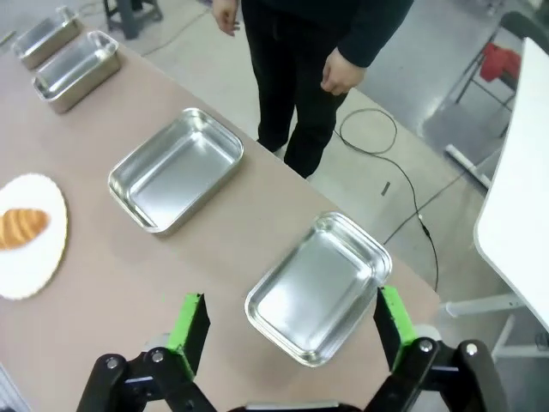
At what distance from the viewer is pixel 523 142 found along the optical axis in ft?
1.92

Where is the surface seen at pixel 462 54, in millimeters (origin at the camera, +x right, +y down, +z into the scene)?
(1543, -1294, 1990)

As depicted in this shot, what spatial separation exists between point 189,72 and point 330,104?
44.61 inches

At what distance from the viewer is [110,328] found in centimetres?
38.1

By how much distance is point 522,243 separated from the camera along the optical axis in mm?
485

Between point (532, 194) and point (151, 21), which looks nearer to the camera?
point (532, 194)

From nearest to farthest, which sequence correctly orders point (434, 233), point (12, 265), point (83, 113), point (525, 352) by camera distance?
point (12, 265) → point (83, 113) → point (525, 352) → point (434, 233)

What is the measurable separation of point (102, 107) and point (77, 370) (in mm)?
463

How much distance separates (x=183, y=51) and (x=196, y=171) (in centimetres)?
163.1

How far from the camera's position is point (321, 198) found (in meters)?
0.48

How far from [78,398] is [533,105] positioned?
125.8cm

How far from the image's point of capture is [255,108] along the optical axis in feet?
5.23

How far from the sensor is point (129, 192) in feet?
1.44

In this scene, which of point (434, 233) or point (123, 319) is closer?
point (123, 319)

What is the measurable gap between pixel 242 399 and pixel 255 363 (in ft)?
0.18

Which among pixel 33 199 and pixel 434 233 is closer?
pixel 33 199

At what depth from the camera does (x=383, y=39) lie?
1.723ft

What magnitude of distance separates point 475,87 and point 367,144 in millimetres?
1199

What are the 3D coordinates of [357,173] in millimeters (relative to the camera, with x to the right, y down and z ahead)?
(409, -190, 1502)

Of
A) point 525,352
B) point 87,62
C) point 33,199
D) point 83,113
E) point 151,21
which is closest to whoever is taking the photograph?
point 33,199

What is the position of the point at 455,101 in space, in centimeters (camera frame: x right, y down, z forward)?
(122.9, -74.9, 177.0)

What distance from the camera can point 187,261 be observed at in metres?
0.43

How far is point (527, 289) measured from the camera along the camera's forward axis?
450 millimetres
